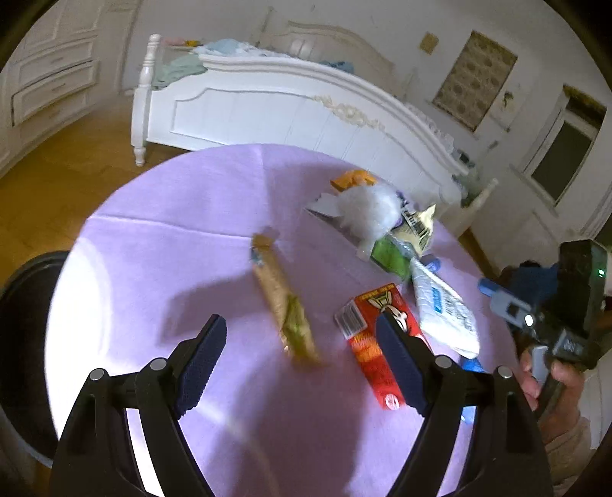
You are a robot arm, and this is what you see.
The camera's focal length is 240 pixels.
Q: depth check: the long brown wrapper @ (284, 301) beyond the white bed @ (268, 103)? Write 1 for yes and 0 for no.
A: 0
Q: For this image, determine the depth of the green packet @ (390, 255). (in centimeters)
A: 22.2 cm
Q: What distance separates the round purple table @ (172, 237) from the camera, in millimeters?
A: 147 mm
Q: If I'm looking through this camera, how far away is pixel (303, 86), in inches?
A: 26.2 in
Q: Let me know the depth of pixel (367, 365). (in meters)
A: 0.140 m
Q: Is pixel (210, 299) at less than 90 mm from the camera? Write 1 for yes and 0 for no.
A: 0
